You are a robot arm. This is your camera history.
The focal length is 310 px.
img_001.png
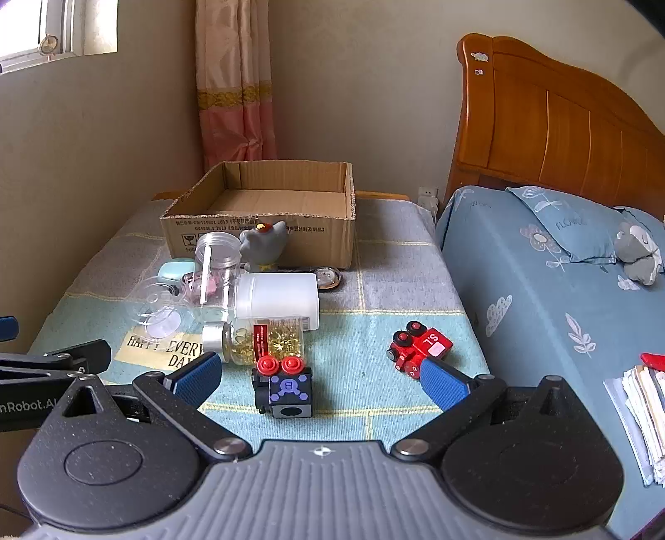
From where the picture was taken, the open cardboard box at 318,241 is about 14.5 in away.
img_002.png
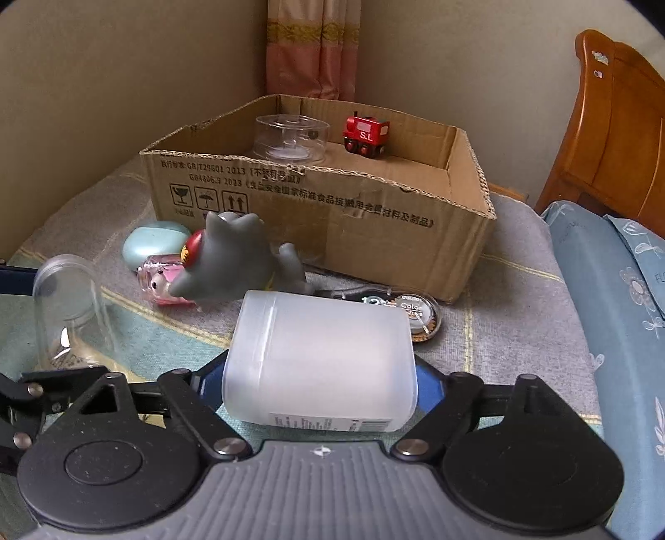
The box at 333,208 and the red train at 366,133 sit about 8.1 in from each other.
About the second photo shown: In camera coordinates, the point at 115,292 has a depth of 7.4 in.
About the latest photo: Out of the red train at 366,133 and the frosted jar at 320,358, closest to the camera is the frosted jar.
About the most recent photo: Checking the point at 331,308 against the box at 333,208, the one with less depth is the point at 331,308.
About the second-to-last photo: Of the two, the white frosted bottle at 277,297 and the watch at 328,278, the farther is the watch.
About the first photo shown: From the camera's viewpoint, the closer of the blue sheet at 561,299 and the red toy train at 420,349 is the red toy train.
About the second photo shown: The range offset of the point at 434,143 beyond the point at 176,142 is 4.9 in.
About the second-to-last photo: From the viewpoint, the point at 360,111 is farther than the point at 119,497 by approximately 39.7 in.
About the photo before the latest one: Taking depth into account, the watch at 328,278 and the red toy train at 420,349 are 5.8 in apart.
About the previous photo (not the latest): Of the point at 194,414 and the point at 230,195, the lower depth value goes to the point at 194,414.
